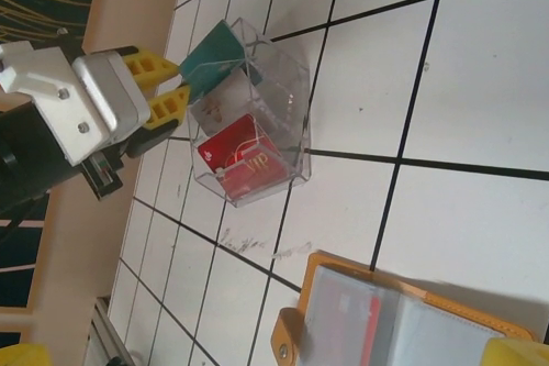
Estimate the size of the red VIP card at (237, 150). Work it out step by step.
True size ≈ 5.6 cm
Edges: (224, 130), (262, 187)
Apparent size = sqrt((262 - 224)^2 + (187 - 130)^2) = 69 px
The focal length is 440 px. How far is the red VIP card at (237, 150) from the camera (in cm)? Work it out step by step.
Depth = focal length * true size / apparent size = 440 * 5.6 / 69 = 35.7 cm
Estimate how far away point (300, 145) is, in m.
0.339
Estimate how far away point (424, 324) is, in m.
0.213
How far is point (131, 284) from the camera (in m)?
0.627
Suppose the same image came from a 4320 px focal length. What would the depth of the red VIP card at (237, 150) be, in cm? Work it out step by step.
Depth = focal length * true size / apparent size = 4320 * 5.6 / 69 = 350.6 cm
